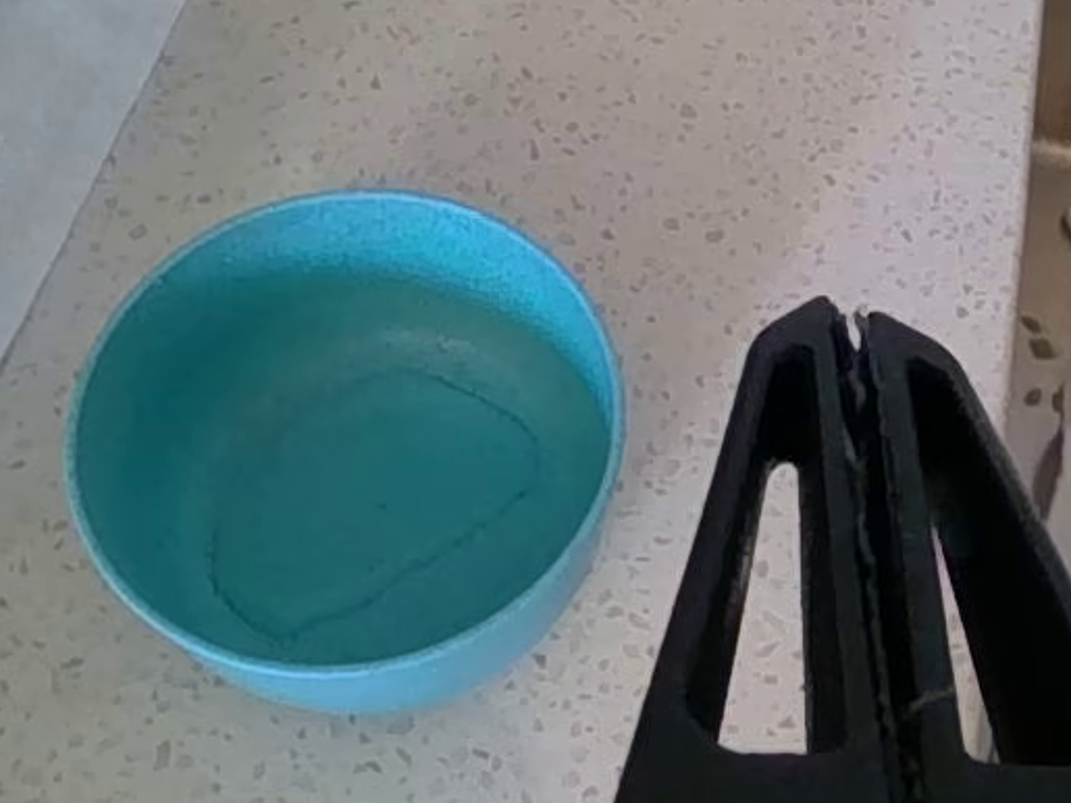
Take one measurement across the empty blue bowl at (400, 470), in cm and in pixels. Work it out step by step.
Real size ≈ 11.1 cm
Endpoints: (119, 310), (582, 574)
Size in the image = sqrt((582 - 119)^2 + (574 - 310)^2) = 533 px
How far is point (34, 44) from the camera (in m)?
0.37
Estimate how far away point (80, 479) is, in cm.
26.0
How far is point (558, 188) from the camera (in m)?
0.37
